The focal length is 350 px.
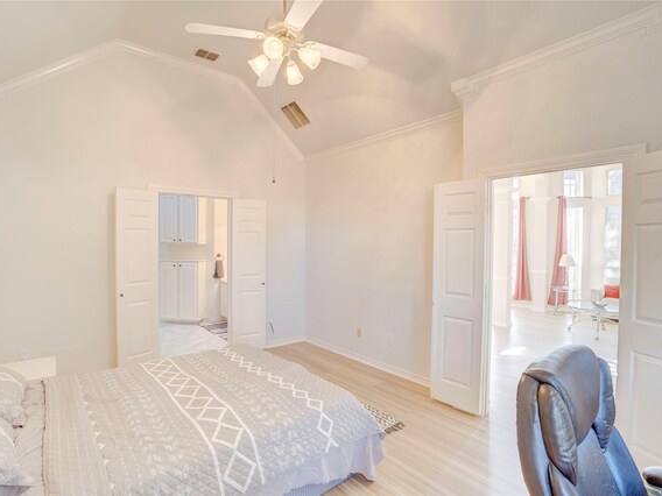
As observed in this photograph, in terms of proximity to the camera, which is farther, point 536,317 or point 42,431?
point 536,317

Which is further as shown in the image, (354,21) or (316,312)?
(316,312)

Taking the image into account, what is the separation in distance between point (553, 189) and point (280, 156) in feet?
20.0

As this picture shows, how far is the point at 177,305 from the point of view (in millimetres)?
6405

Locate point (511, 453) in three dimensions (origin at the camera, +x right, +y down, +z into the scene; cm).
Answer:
(128, 146, 253)

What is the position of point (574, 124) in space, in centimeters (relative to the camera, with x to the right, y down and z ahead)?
(171, -87, 250)

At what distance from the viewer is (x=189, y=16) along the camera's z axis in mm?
3273

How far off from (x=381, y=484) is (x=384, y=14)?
3.43m

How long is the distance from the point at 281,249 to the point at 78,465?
3.86m

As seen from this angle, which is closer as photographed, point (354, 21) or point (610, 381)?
point (610, 381)

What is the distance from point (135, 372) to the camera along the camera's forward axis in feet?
8.07

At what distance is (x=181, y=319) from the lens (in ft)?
21.0

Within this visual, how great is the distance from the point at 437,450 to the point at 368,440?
71 cm

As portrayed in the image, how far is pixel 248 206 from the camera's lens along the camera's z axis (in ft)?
15.4

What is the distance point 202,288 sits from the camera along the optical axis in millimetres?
6496

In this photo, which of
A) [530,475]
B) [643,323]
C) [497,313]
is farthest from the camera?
[497,313]

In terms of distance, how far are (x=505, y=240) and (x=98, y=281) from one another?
6.19m

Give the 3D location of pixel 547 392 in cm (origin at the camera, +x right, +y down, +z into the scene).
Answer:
(58, 39, 96)

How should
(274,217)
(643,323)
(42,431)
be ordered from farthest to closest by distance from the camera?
(274,217) > (643,323) > (42,431)

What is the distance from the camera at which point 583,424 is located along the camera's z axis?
3.43 feet

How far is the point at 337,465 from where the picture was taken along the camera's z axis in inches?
80.4

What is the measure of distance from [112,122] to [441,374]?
4.23m

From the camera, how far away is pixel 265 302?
16.0 feet
